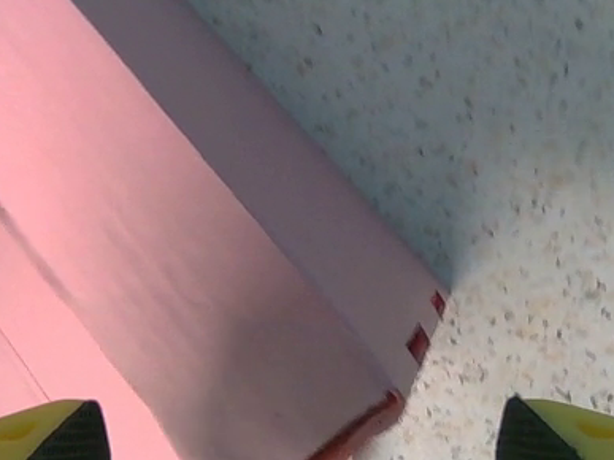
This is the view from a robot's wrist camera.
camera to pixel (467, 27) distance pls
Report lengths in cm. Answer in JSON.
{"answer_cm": 18.6}
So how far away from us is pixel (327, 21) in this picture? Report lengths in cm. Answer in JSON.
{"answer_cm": 19.8}
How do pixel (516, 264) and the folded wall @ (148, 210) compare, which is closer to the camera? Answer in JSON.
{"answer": "folded wall @ (148, 210)"}
